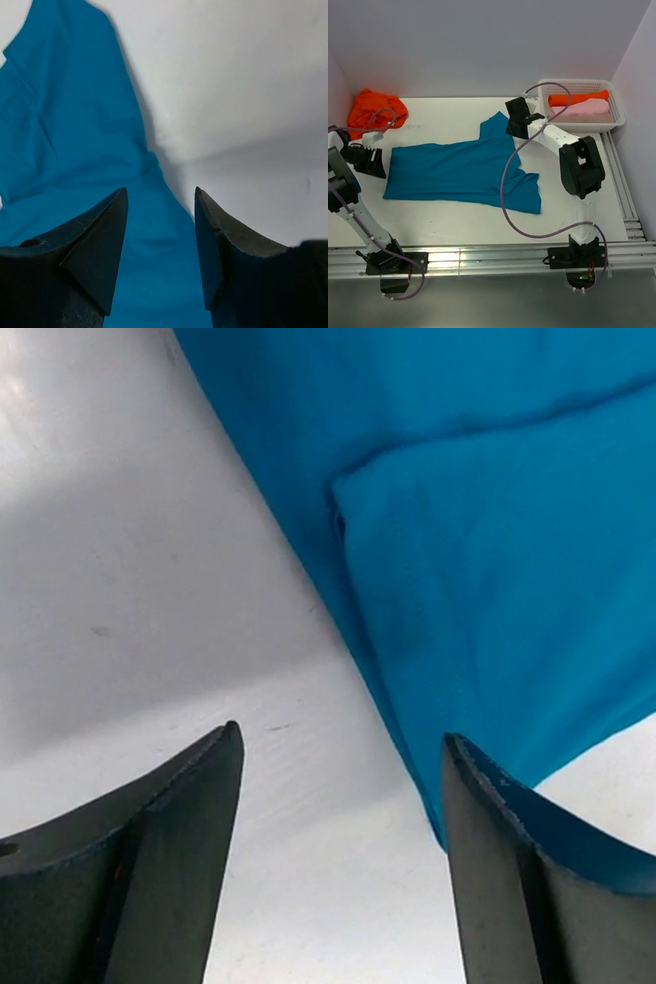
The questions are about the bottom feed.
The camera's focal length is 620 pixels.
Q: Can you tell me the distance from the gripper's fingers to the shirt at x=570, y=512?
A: 10.0 cm
